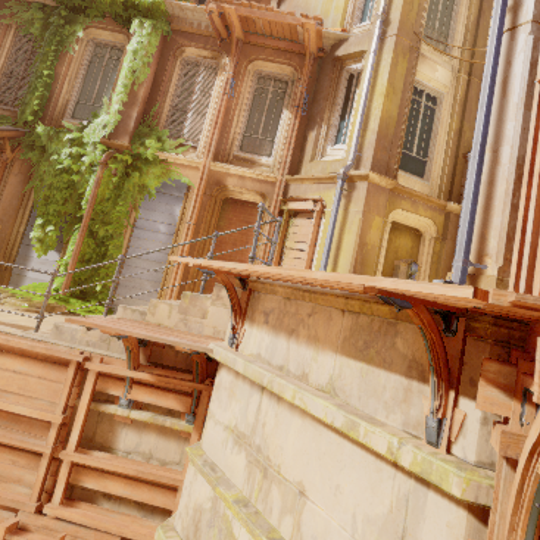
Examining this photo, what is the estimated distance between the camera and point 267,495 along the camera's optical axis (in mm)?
4737

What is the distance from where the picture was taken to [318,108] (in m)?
13.1

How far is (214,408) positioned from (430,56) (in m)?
11.0

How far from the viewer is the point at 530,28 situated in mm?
5109

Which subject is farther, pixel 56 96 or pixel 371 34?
pixel 56 96

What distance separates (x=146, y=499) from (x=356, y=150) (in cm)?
835

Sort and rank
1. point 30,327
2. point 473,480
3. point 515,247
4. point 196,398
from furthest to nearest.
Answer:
point 30,327 → point 196,398 → point 515,247 → point 473,480

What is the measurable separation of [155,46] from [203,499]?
1244 centimetres

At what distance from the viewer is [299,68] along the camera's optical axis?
13549 millimetres

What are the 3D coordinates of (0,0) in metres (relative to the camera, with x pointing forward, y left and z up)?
(14.95, 8.12, 8.34)

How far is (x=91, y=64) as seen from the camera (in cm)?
1490

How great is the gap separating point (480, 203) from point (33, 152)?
12983 millimetres

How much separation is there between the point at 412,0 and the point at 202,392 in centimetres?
1093

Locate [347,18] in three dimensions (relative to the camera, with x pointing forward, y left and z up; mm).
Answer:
(13158, -2356, 7564)

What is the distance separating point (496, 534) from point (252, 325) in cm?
367

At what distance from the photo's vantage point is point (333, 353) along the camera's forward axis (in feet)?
14.0

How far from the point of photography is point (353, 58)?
41.7 feet

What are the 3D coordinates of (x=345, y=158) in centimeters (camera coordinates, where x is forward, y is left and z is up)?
(1205, -203, 300)

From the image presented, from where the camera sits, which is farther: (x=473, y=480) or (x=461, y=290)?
(x=473, y=480)

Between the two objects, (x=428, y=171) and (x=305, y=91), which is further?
(x=305, y=91)

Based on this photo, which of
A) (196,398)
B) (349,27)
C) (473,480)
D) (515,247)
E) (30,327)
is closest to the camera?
(473,480)

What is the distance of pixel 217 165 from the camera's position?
1347 centimetres

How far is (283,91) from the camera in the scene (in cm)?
1403
